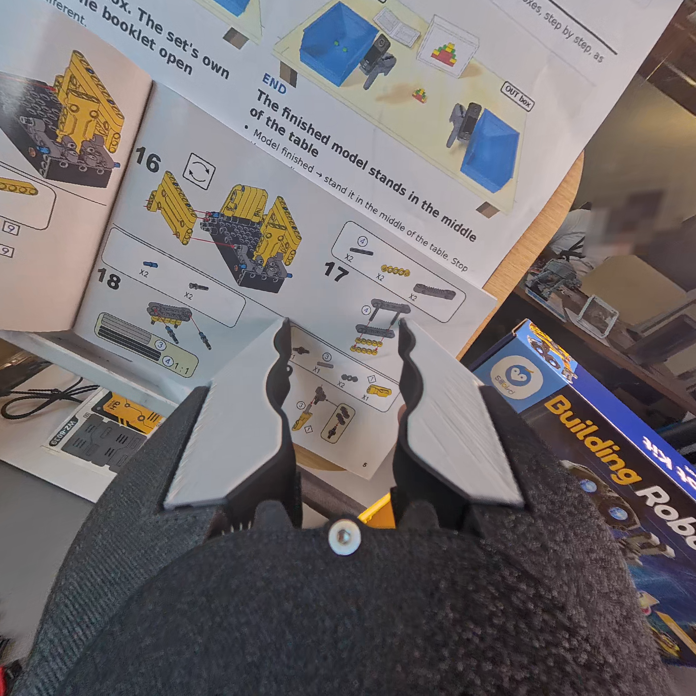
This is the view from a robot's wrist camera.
Looking at point (129,410) and point (214,126), the one further back is point (129,410).
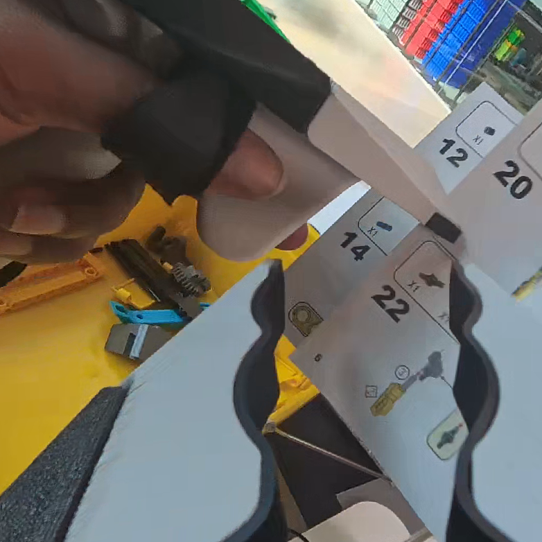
Looking at point (194,168) and point (138,258), the one further back is point (138,258).
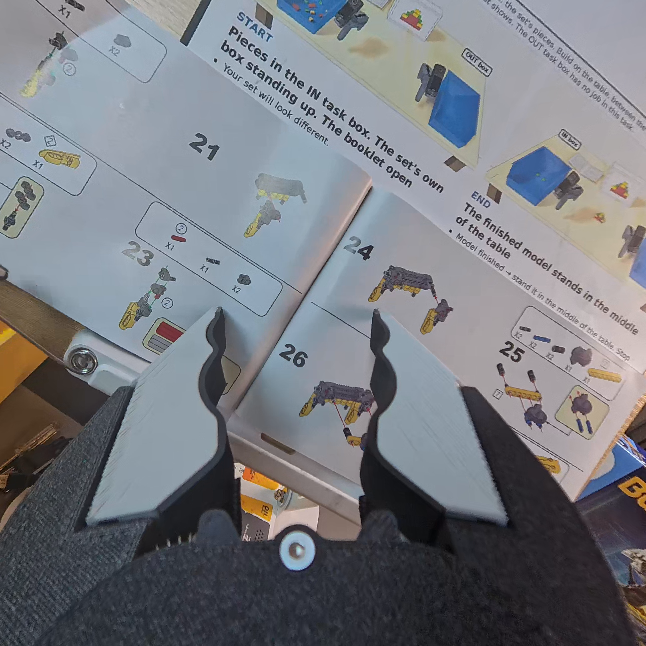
Looking at point (268,29) and point (51,476), the one further back is point (268,29).
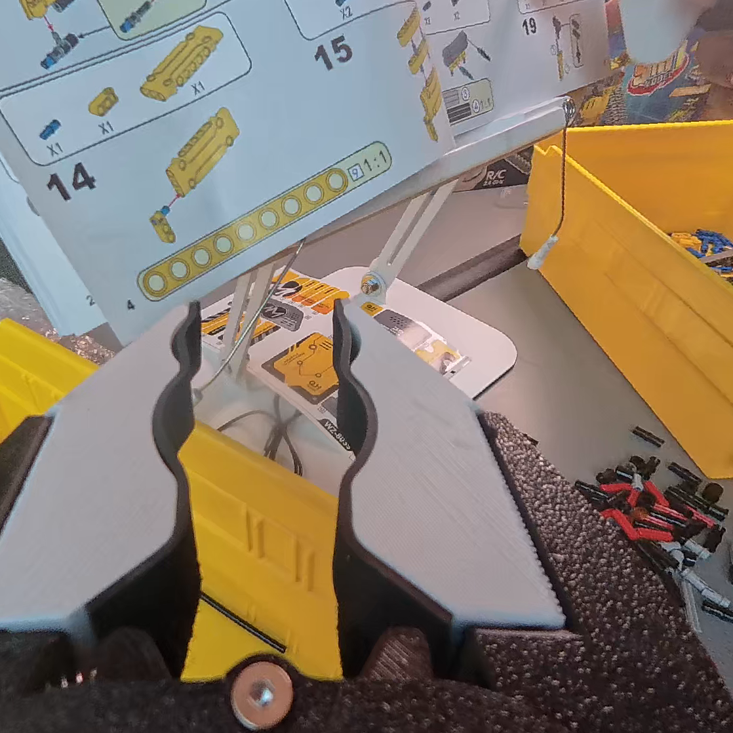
Looking at point (717,507) and point (416,540), the one further back is point (717,507).
